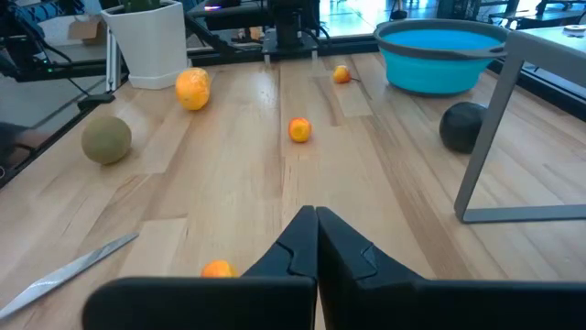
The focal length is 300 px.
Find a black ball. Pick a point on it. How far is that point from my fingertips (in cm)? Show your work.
Where the fingertips would meet: at (319, 217), depth ~ 10.9 cm
Black ball: at (461, 123), depth ~ 32.4 cm
Ahead = object depth - fingertip depth = 32.4 - 10.9 = 21.5 cm
Right of the fingertips ~ 17.6 cm
Down from the fingertips ~ -6.6 cm
Straight-line distance = sqrt(ahead**2 + right**2 + down**2) = sqrt(21.5**2 + 17.6**2 + (-6.6)**2) = 28.6 cm
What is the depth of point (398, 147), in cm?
35.9
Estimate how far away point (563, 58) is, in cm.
14.4
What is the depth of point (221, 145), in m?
0.393
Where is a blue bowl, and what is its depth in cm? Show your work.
Location: (438, 51)
Edge pixels: (384, 56), (495, 56)
Span in the image = 495 - 384 = 111 px
Real span ~ 15.0 cm
Depth = focal length * real span / span in the image = 300 * 15.0 / 111 = 40.5 cm
